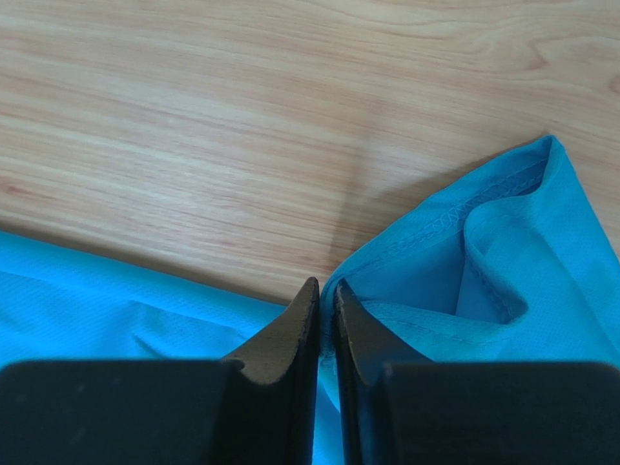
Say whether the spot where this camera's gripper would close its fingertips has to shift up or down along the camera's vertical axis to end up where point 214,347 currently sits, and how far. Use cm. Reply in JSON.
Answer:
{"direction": "down", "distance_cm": 3.3}

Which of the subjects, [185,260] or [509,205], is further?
[185,260]

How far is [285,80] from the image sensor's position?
146mm

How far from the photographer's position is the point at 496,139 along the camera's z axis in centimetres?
15.1

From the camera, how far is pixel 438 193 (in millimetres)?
154

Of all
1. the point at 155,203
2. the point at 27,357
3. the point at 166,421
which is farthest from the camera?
the point at 27,357

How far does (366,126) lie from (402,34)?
3.3cm

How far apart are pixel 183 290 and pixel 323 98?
0.092 m

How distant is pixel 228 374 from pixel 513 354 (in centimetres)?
15.7

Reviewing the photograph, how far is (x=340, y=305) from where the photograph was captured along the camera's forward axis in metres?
0.112

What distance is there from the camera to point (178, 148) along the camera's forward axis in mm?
155

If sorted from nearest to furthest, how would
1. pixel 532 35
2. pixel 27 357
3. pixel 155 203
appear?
1. pixel 532 35
2. pixel 155 203
3. pixel 27 357

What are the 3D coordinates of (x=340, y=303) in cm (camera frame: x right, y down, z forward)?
(0.8, 1.9, 11.3)

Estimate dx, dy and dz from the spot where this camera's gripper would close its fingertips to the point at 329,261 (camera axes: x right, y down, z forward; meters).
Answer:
(0.001, -0.005, 0.020)

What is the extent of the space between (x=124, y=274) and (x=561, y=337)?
0.576ft

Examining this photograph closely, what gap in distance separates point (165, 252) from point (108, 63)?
0.234 feet

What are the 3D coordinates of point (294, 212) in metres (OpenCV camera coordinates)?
(-0.006, -0.008, 0.163)

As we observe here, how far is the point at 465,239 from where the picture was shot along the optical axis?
0.155m

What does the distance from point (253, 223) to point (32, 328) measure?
105mm

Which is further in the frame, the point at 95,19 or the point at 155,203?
the point at 155,203

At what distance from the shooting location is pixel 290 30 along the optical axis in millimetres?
140

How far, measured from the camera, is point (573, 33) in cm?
13.7

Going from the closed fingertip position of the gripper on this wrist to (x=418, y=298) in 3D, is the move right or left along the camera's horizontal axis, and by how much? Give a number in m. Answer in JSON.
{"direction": "right", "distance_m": 0.037}

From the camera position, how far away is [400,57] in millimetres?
142

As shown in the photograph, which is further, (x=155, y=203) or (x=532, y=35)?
(x=155, y=203)

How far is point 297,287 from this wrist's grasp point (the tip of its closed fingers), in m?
0.028

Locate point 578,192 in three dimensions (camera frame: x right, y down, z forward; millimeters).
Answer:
(101, -15, 150)
